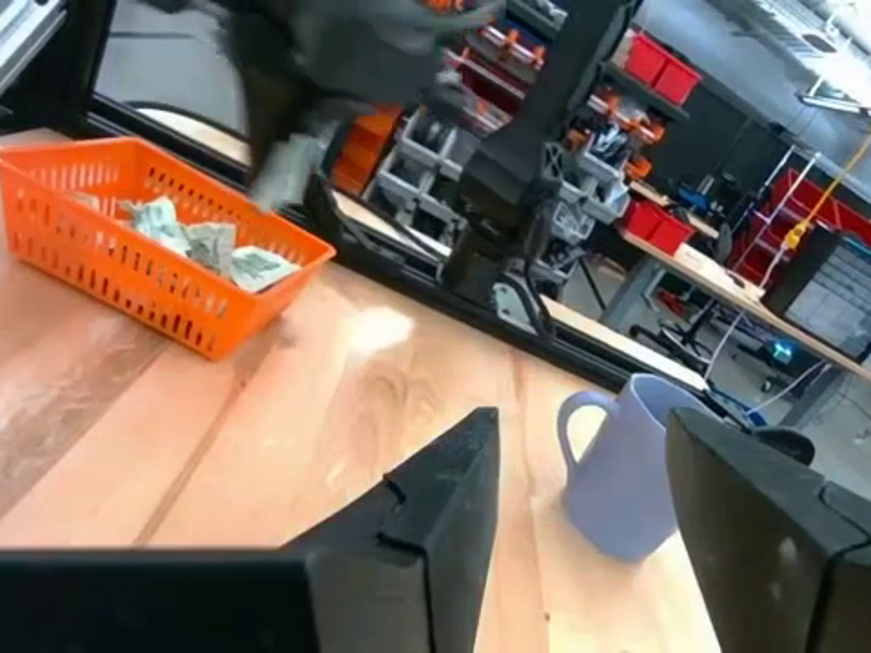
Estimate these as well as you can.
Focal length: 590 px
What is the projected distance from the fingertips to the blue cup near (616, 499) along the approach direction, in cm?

About 20.7 cm

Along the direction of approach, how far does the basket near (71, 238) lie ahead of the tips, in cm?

About 20.7 cm

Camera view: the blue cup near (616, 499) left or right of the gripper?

Right

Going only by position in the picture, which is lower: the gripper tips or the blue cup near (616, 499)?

The blue cup near (616, 499)

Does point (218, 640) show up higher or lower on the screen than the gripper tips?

Lower

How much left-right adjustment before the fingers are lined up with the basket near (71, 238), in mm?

Left by 249 mm

